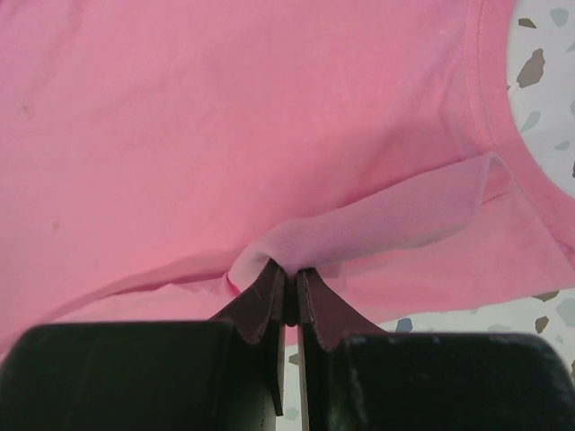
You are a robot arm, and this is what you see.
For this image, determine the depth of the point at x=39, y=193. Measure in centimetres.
That's 30.4 cm.
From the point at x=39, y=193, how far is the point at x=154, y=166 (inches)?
4.6 in
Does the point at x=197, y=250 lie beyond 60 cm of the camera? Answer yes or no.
no
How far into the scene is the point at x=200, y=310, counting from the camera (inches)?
It's roughly 11.0 in from the lens.
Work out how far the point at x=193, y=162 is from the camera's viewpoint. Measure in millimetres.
270 mm or so.
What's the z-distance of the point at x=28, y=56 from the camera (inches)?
It's roughly 10.9 in from the lens.
